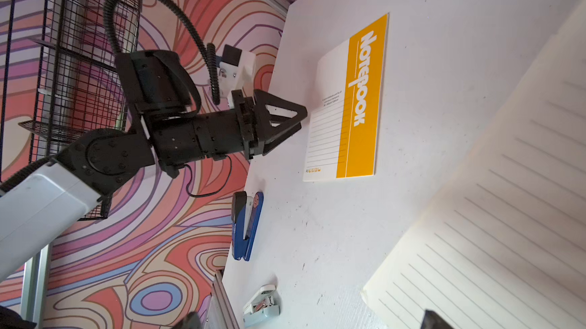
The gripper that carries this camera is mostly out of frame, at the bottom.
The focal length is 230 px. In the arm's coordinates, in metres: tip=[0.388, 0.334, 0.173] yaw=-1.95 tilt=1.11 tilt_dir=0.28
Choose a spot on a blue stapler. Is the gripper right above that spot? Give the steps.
Blue stapler: pixel (250, 227)
Where the gripper would land: (459, 302)
Offset right in the image ≈ -0.401 m
Offset up in the image ≈ 0.115 m
Image right, in the arm's axes = (cos(yaw), sin(yaw)) = (cos(-1.95), sin(-1.95)) = (-0.370, -0.929)
Image up, in the arm's axes = (-sin(yaw), cos(yaw)) = (0.929, -0.370)
Move = offset right × image right + offset up × image up = -0.401 × (-0.370, -0.929) + 0.115 × (0.929, -0.370) = (0.255, 0.330) m
New position = tip + move = (0.388, 0.334) + (0.255, 0.330) = (0.643, 0.664) m
Length of the move = √(0.255² + 0.330²) = 0.417 m
Lined up (within 0.02 m)? 0.417 ≥ 0.02, so no
